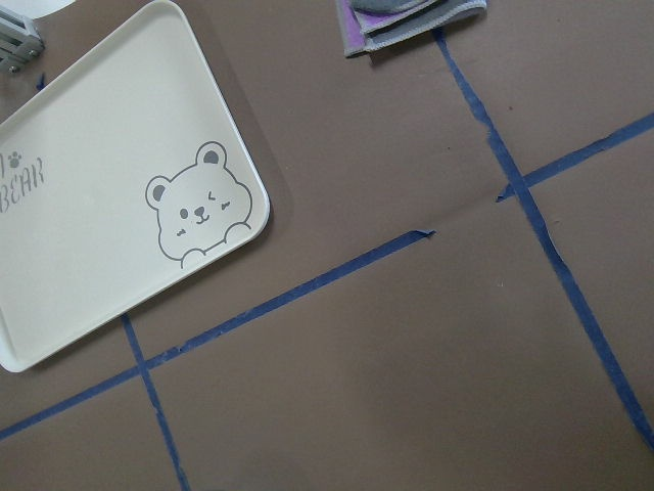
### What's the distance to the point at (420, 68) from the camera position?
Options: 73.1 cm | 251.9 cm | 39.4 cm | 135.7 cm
39.4 cm

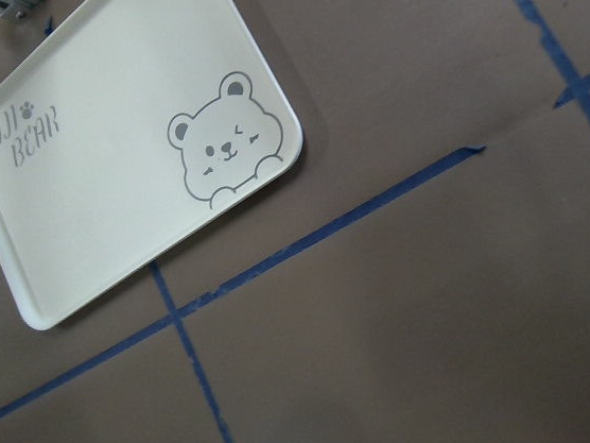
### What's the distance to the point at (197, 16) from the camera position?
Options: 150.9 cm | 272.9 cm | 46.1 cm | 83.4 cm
46.1 cm

